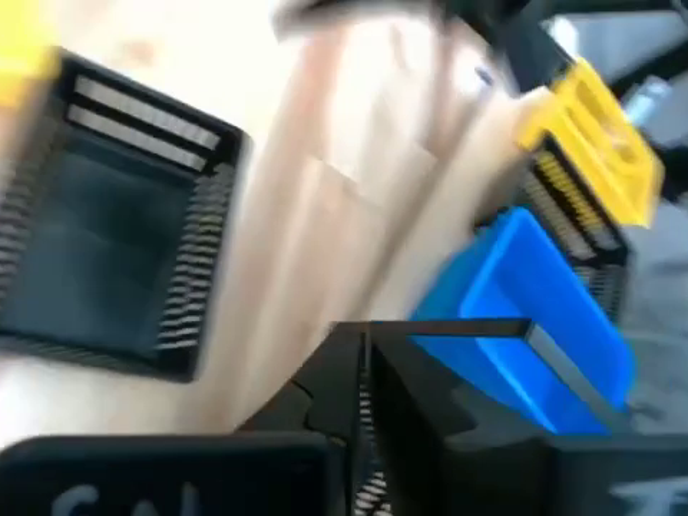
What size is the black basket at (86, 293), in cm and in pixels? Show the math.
True span ≈ 15.7 cm
Edge pixels: (66, 359), (165, 96)
Span in pixels = √((165 − 66)² + (359 − 96)²) = 281 px
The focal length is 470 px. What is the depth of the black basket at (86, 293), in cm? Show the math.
Depth = focal length × true span ÷ span in pixels = 470 × 15.7 ÷ 281 = 26.3 cm
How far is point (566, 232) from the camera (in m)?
0.45
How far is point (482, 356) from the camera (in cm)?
27.4
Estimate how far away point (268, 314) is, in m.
0.33
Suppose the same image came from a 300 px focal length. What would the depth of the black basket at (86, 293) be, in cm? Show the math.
Depth = focal length × true span ÷ span in pixels = 300 × 15.7 ÷ 281 = 16.8 cm
